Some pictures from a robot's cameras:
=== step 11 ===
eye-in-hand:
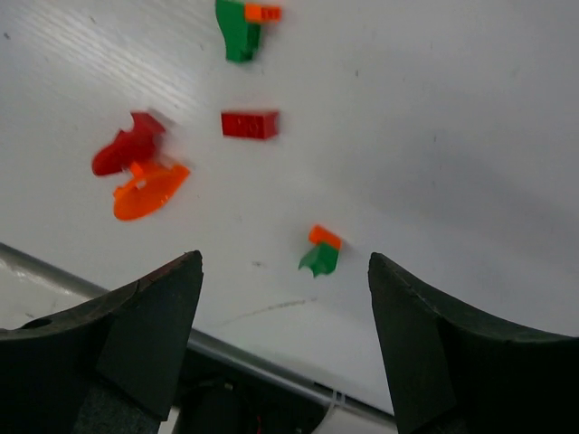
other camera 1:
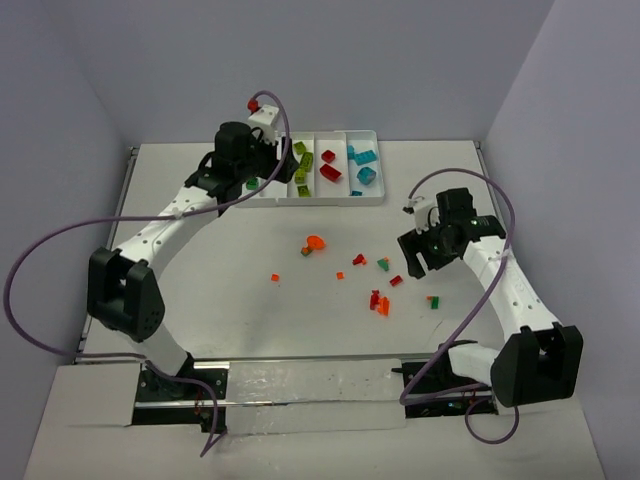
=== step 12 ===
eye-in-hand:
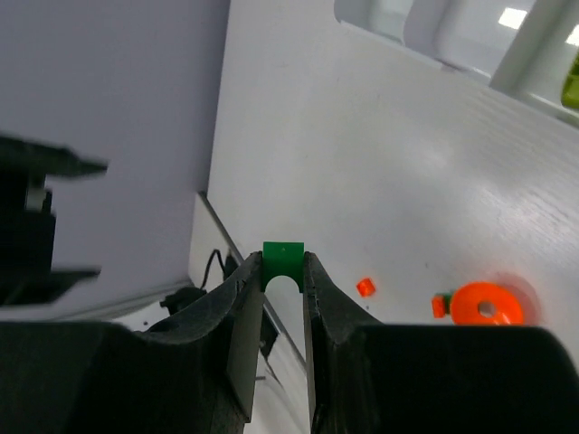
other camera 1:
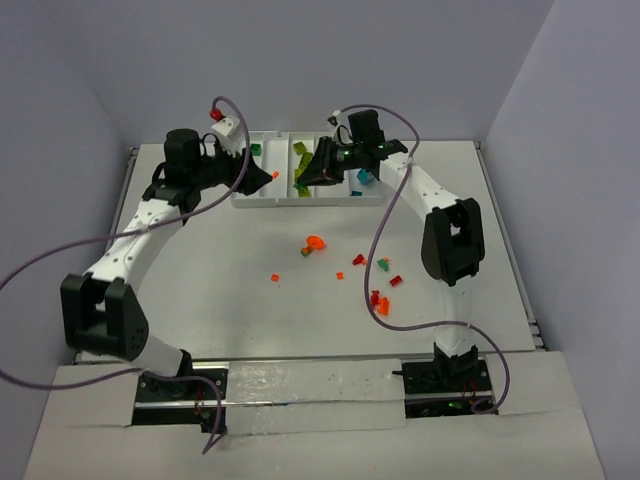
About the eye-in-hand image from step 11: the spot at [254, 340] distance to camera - 32 centimeters
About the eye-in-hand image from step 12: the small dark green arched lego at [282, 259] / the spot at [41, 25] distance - 60 centimeters
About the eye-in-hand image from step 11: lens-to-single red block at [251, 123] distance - 22 centimeters
